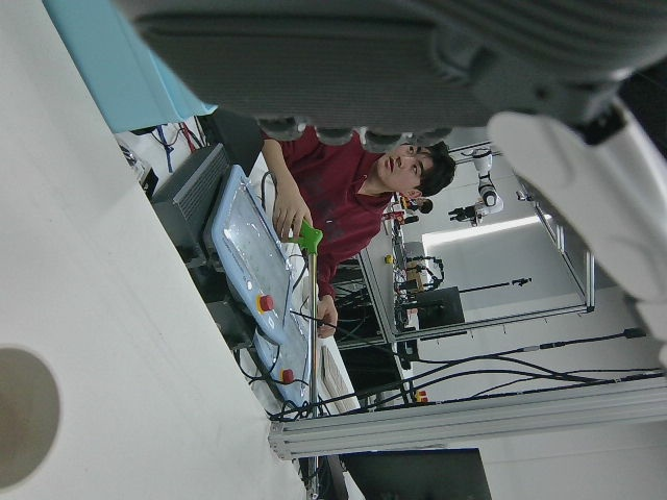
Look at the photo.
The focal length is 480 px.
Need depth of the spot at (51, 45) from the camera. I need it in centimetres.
about 49.3 centimetres

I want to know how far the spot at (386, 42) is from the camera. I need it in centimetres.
about 7.6 centimetres

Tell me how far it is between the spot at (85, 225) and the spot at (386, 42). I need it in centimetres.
about 49.1 centimetres

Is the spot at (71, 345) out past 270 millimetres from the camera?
yes

